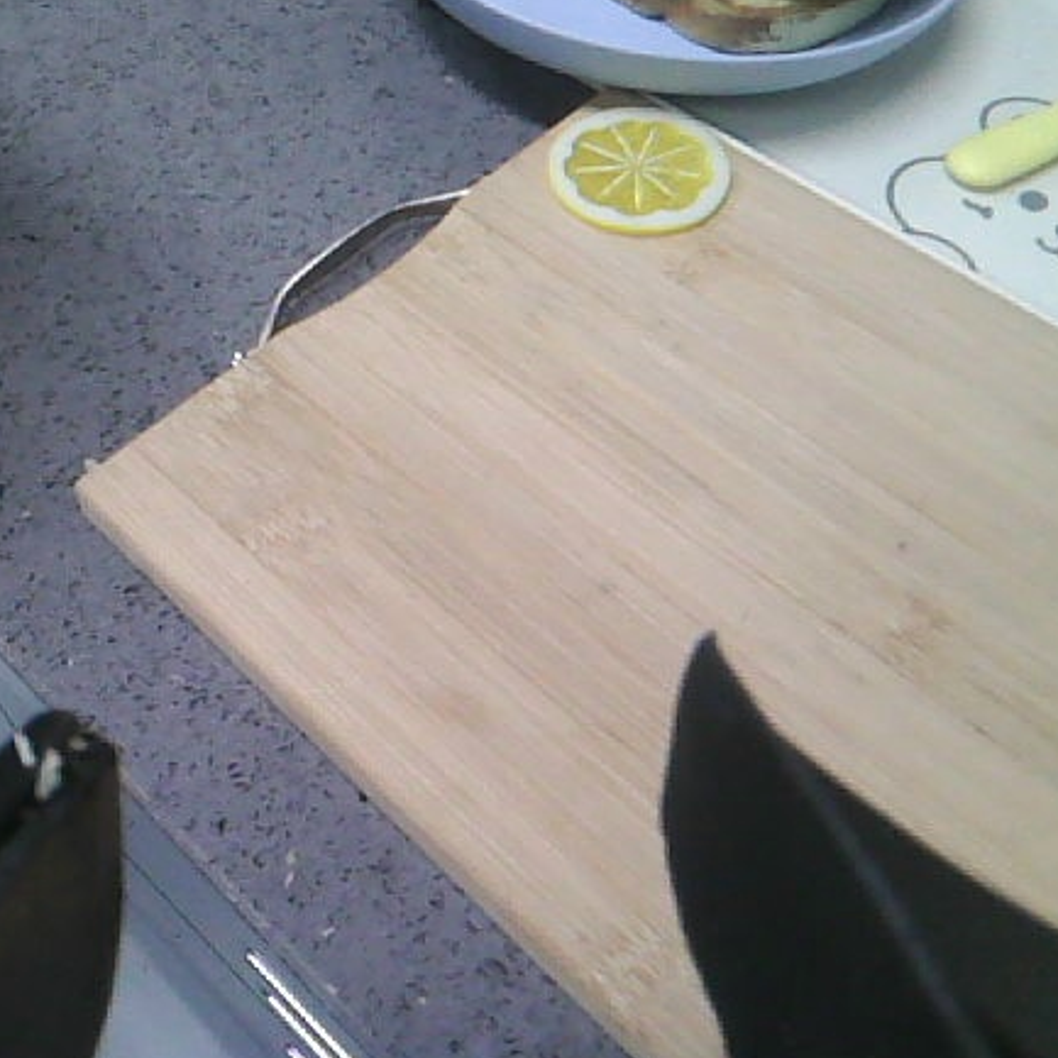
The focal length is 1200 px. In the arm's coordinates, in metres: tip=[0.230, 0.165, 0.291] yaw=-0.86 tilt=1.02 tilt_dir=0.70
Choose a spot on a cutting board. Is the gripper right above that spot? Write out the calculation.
Cutting board: pixel (685, 465)
Going straight down, the gripper lands: below the picture
Offset right in the picture ≈ 0.086 m
Offset up in the picture ≈ 0.155 m
Picture right, in the arm's axes = (cos(yaw), sin(yaw)) = (cos(-0.86), sin(-0.86)) = (0.652, -0.758)
Picture up, in the arm's axes = (-sin(yaw), cos(yaw)) = (0.758, 0.652)
Move = offset right · picture right + offset up · picture up = 0.086 · (0.652, -0.758) + 0.155 · (0.758, 0.652) = (0.174, 0.036) m
Target = tip + move = (0.230, 0.165) + (0.174, 0.036) = (0.404, 0.201) m
Distance to move = √(0.174² + 0.036²) = 0.178 m
Lined up (within 0.02 m)? 0.178 ≥ 0.02, so no
